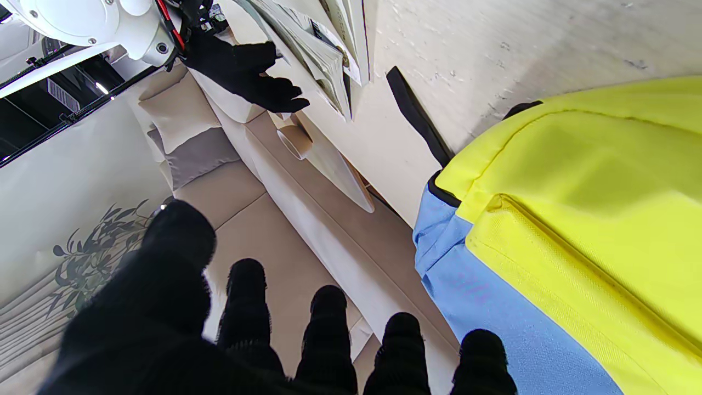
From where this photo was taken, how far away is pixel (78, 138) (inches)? Roughly 32.7 inches.
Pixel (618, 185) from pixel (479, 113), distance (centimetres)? Roughly 12.4 centimetres.
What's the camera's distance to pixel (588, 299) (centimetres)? Roughly 18.5 centimetres.
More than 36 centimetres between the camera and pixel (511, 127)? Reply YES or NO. NO.
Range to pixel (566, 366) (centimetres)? Roughly 22.7 centimetres.
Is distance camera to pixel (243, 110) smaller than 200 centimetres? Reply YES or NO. YES.
